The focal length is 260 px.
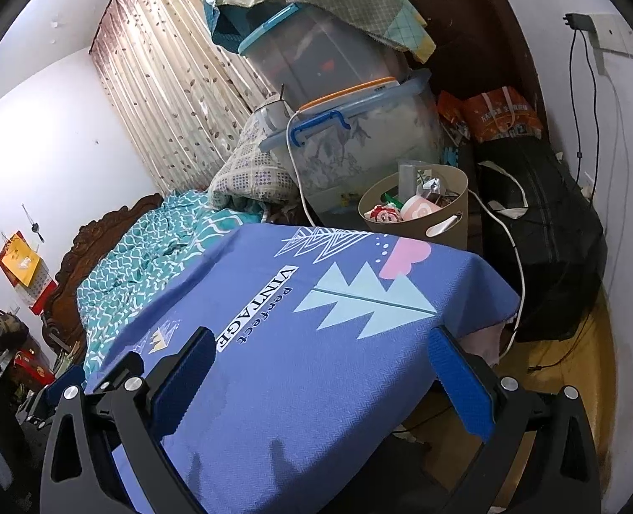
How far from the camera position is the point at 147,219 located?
6.448ft

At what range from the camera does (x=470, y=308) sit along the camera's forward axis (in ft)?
0.772

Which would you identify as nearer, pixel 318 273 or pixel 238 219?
pixel 318 273

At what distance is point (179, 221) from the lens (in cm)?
156.6

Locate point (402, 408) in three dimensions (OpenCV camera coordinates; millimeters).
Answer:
(75, 132, 189)

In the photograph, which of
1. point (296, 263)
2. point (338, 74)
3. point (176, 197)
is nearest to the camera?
point (296, 263)

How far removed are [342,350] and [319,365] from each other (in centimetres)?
2.7

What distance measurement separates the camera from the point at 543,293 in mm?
465

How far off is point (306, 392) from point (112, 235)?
244.1 cm

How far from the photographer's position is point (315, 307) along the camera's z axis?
299 mm

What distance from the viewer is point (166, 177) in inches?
84.36

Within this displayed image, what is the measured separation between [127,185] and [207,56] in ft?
5.105

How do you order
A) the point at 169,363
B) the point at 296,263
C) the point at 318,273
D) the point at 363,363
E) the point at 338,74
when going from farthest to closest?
1. the point at 338,74
2. the point at 296,263
3. the point at 318,273
4. the point at 363,363
5. the point at 169,363

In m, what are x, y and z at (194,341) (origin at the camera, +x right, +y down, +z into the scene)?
(-0.050, 0.034, 0.093)

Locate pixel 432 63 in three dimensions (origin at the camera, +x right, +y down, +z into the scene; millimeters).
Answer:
(545, -925, 877)

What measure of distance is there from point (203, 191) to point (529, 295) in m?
2.254

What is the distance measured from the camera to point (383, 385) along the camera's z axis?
18.2cm

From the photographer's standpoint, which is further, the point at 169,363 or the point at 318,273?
the point at 318,273

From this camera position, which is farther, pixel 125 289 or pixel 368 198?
pixel 125 289

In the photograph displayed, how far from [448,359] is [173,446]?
30.9 cm

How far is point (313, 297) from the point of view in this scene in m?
0.316

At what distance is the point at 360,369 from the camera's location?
204 millimetres

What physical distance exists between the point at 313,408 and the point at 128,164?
2803mm
